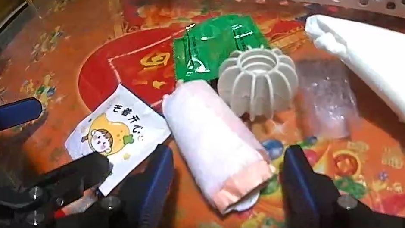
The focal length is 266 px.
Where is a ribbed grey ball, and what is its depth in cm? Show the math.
Position in the image: (257, 81)
Opposite edges: (217, 89), (297, 77)
Span in pixels = √((297 − 217)² + (89 − 77)²) = 81 px
Real span ≈ 4.3 cm
Distance = focal length × real span / span in pixels = 266 × 4.3 / 81 = 14.1 cm
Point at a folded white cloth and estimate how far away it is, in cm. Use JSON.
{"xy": [378, 70], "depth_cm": 12.4}
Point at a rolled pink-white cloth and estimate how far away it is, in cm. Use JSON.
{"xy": [216, 144], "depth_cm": 11.7}
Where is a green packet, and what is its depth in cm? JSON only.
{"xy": [216, 47], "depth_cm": 18.6}
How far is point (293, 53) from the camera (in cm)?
18.8
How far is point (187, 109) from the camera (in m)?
0.135
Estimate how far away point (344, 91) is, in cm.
15.6
